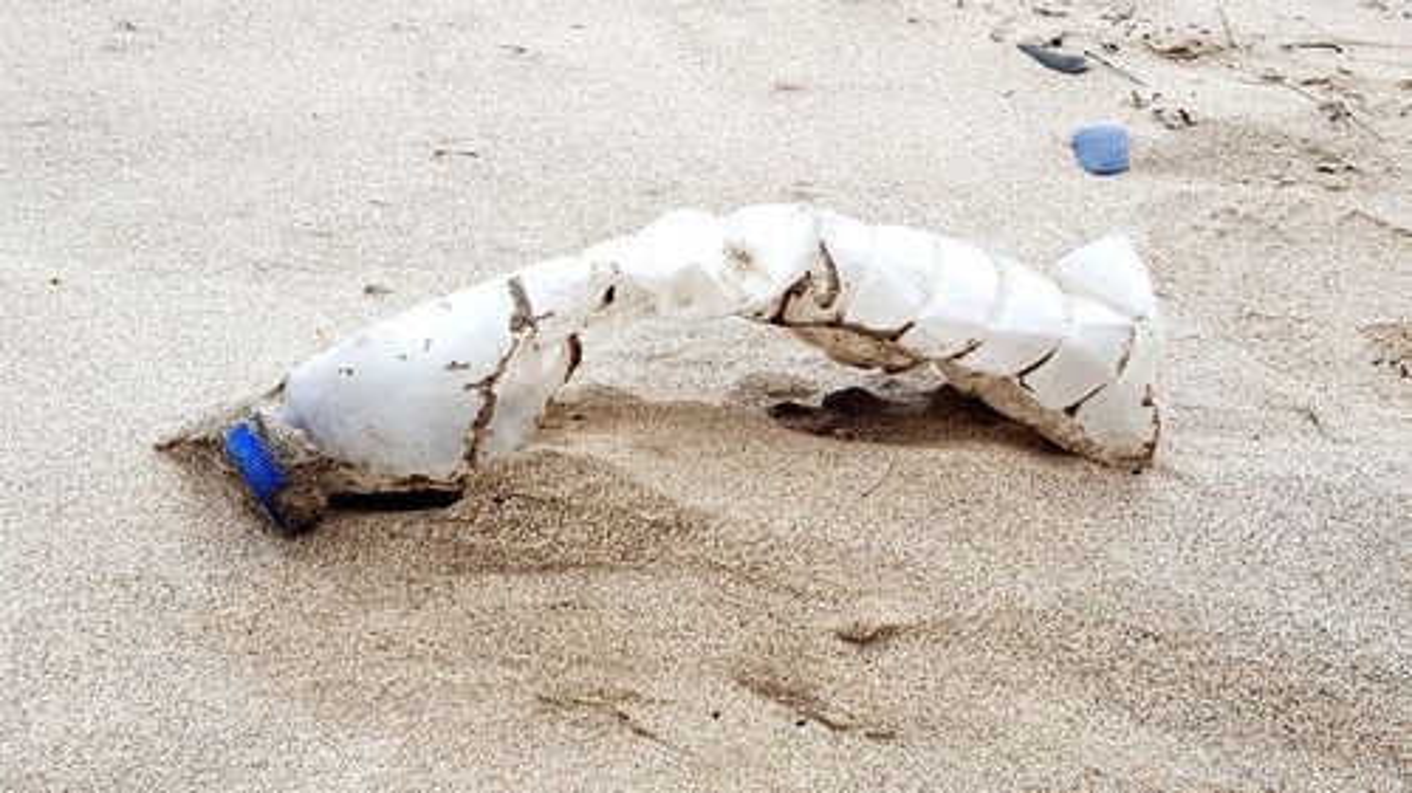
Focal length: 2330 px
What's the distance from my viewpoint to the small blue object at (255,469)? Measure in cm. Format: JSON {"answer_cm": 64.2}
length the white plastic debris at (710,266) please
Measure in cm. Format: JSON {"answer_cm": 27.2}
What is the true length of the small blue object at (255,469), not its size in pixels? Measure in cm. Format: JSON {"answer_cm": 2.9}
